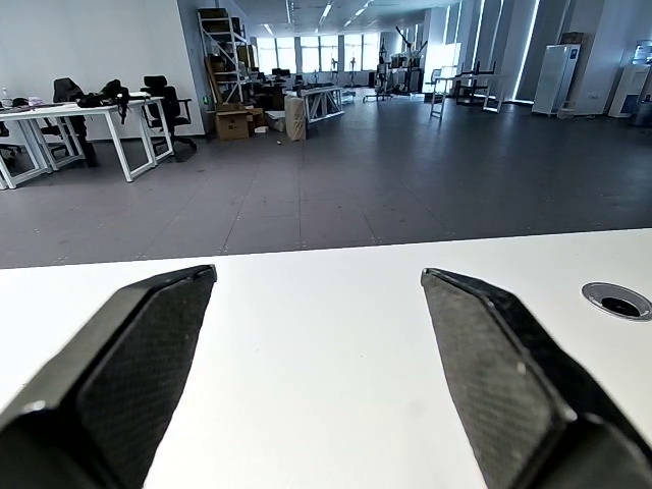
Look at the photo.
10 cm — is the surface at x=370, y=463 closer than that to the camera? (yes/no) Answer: No
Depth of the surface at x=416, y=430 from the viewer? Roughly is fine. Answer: I'd estimate 20 cm.
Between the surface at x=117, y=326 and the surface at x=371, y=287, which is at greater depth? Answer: The surface at x=371, y=287 lies farther out.
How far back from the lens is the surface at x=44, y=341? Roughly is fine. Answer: 28 cm.
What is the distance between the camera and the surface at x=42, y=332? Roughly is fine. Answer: That's 29 cm.
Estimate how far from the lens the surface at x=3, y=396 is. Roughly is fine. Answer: 23 cm.
